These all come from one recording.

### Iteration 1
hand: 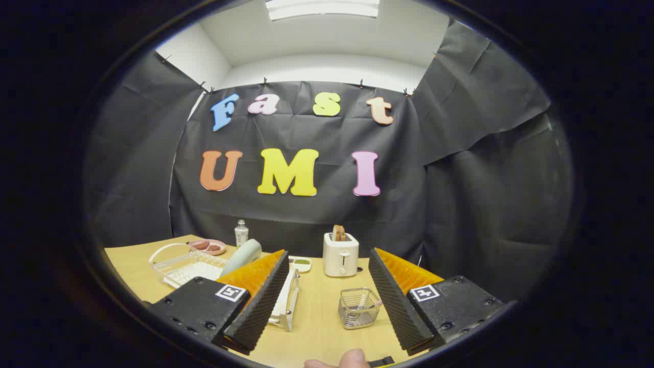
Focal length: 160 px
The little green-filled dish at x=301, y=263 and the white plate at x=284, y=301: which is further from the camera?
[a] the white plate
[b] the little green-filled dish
[b]
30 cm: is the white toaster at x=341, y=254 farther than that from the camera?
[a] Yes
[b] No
[a]

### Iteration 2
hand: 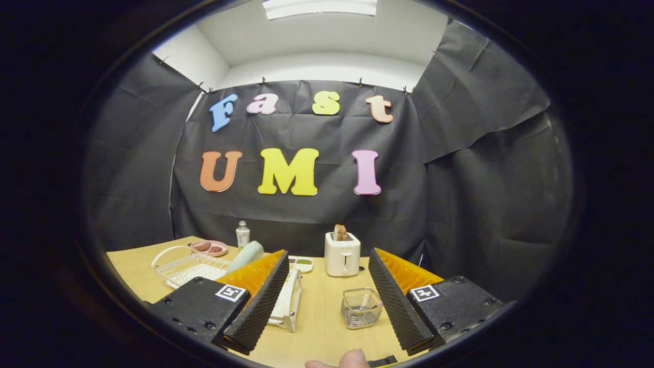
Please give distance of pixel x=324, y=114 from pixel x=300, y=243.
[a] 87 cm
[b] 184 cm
[a]
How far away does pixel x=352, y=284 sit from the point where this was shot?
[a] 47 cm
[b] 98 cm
[a]
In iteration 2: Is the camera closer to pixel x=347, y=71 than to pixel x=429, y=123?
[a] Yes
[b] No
[b]
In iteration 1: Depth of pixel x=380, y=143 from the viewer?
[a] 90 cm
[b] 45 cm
[a]

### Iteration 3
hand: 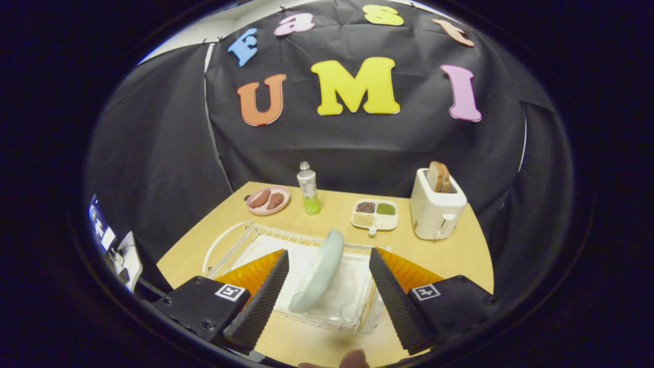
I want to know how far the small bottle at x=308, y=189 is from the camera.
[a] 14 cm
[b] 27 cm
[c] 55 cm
[c]
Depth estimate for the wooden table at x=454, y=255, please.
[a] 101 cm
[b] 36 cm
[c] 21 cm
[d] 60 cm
[b]
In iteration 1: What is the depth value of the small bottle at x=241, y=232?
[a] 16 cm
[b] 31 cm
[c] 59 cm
[c]

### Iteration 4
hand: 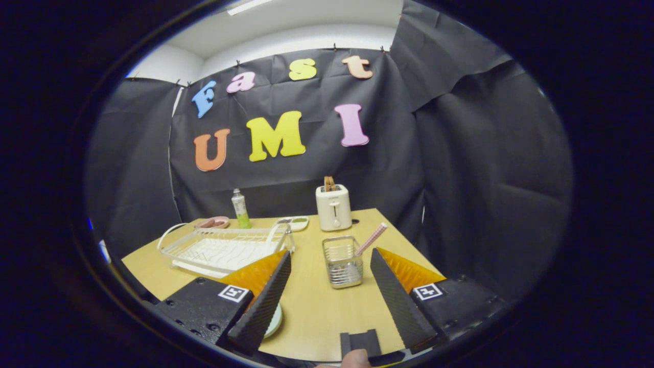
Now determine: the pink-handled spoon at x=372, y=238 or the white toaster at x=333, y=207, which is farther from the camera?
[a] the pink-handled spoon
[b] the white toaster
[b]
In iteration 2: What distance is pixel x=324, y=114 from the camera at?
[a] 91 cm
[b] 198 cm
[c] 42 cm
[a]
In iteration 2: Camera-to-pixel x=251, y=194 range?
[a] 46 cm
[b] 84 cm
[b]

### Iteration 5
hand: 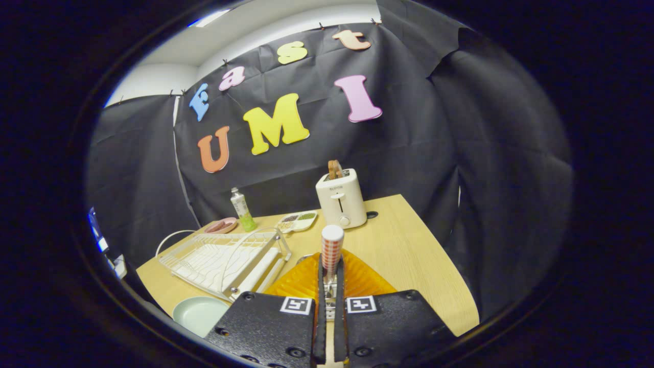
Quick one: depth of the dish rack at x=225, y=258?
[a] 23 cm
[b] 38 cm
[b]

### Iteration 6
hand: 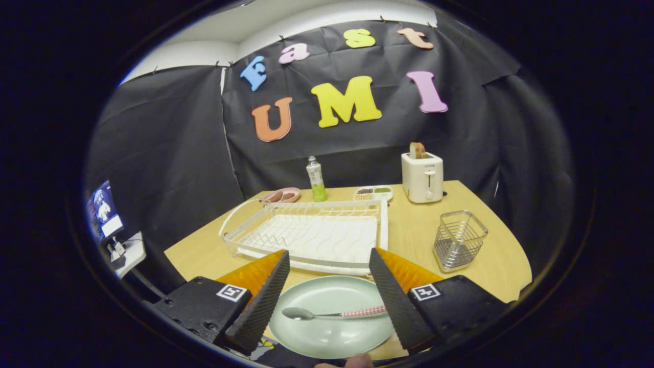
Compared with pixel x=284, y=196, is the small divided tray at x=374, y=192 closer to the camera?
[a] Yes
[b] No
[a]
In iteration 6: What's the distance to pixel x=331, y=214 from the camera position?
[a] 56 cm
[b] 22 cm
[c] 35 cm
[a]
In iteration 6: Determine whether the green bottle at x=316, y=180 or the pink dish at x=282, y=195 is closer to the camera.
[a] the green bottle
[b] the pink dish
[a]
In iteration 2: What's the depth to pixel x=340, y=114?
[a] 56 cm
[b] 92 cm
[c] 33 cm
[b]
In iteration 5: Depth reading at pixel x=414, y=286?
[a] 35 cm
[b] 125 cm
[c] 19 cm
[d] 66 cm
[c]
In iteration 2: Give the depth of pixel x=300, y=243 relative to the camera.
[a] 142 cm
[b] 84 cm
[b]
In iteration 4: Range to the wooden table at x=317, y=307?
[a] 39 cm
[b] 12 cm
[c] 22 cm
[c]
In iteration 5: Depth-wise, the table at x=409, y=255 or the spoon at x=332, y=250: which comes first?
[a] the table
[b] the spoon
[b]
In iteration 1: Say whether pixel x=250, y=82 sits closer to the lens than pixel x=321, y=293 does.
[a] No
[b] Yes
[a]
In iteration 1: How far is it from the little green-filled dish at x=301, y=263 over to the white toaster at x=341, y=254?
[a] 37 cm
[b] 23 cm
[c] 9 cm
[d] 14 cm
[b]
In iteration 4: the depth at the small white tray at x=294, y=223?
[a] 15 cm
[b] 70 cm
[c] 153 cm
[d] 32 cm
[b]
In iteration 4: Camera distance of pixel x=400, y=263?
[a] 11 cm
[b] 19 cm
[a]
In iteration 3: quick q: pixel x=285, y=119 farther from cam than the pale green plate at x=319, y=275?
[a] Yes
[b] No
[a]
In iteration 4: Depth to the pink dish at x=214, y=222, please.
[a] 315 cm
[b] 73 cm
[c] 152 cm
[b]
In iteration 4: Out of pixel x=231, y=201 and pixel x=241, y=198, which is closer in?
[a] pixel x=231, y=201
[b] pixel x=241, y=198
[b]
